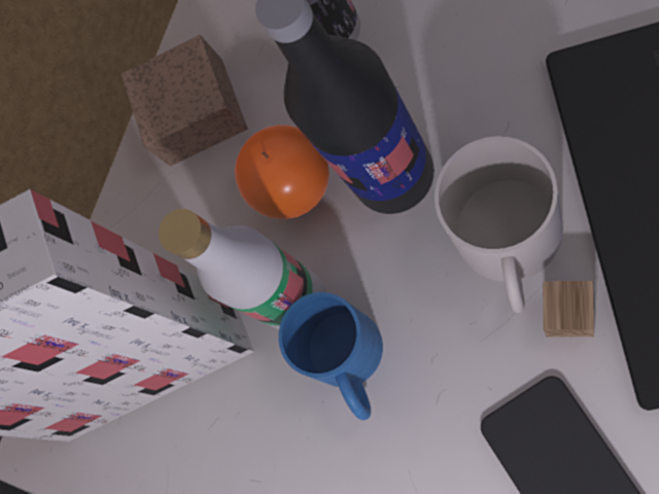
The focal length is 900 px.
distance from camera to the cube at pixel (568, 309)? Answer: 69.4 centimeters
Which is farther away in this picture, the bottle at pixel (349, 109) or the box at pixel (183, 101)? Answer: the box
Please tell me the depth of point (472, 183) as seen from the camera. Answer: 75.3 centimeters
